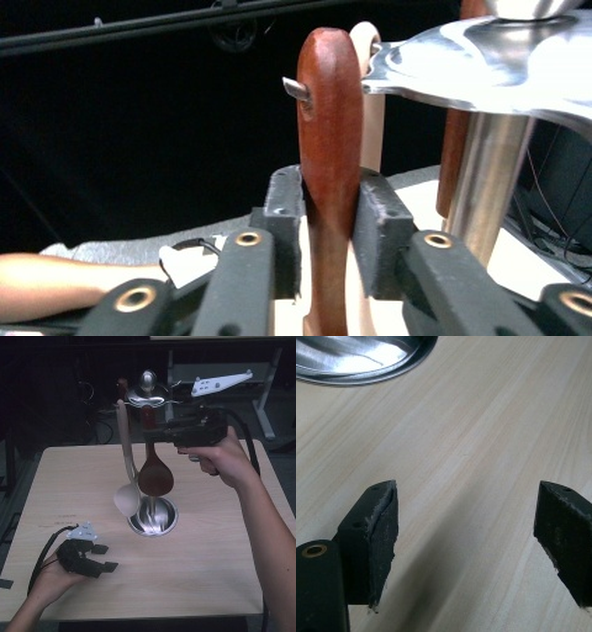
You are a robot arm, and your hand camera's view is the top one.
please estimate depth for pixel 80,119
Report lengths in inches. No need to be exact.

About 40 inches from the camera.

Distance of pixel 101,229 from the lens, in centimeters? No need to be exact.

Roughly 131 centimeters.

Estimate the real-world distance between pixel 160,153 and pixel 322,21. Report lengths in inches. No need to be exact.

Roughly 30 inches in a straight line.

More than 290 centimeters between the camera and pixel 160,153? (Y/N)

N

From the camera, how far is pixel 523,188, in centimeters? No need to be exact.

Around 135 centimeters.

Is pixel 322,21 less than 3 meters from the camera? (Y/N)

Y

